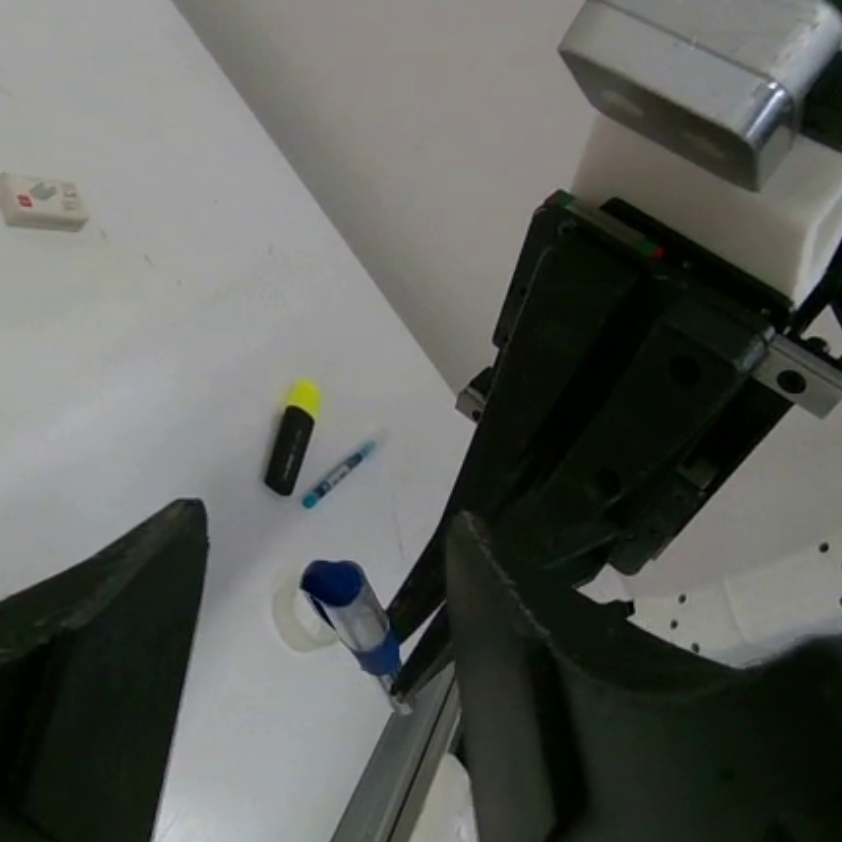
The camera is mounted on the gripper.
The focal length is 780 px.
**Question:** how far sideways is the small white eraser at 40,199 from the tool tip
In cm, please. A rough figure will do.
**Answer:** left by 20

**Question:** Camera distance of the small white eraser at 40,199? In cm, please. A rough figure will do. Number only.
**Answer:** 51

